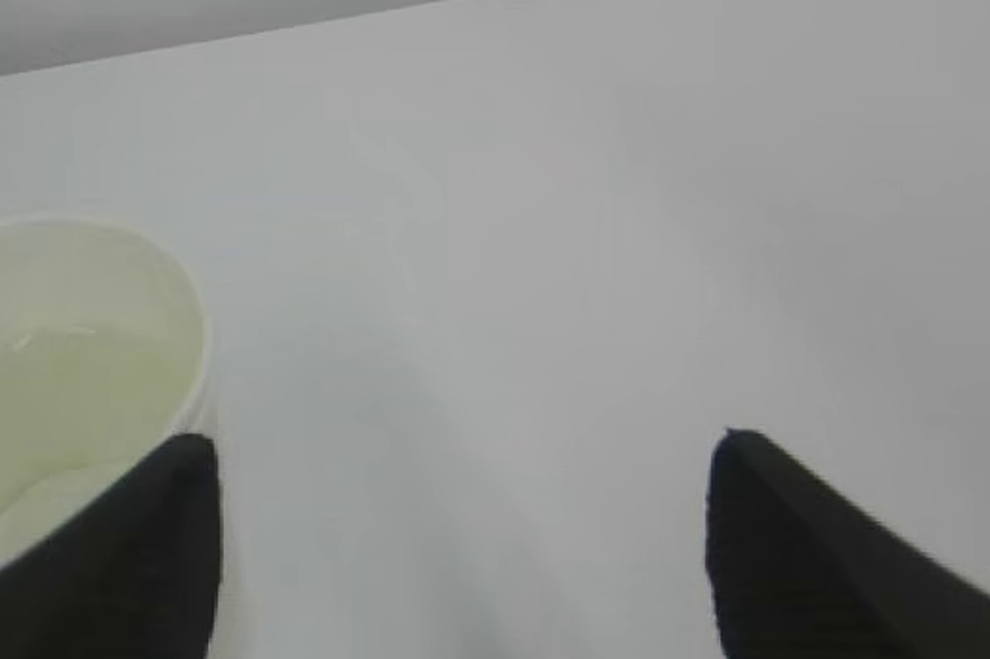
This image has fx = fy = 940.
Q1. How far is the cup displaced sideways from the gripper fingers?
A1. 8.5 centimetres left

Q2. if the hand moves 5 centimetres straight ahead, does it still fall short of the cup
Reply YES or NO.
A2. YES

